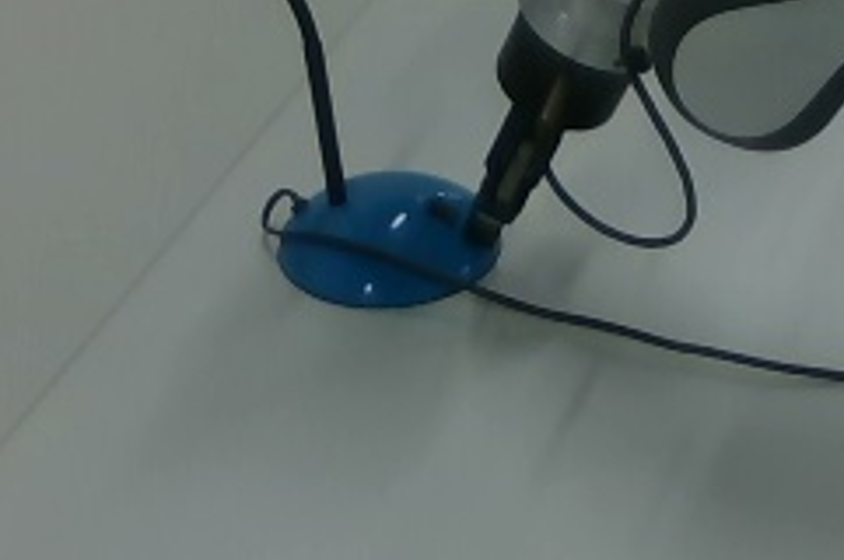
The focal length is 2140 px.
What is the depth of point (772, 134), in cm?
102.5
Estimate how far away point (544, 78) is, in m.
1.171
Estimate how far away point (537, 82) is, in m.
1.175
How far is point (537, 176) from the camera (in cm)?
124.5
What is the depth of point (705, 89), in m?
1.017
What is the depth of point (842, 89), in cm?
100.5
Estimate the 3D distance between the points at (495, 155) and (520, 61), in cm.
8.0
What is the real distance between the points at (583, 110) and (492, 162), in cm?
8.6
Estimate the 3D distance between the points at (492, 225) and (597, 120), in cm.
11.9
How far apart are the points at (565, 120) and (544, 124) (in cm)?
1.2
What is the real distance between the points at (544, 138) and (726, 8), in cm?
21.6
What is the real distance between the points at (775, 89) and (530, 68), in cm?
20.3
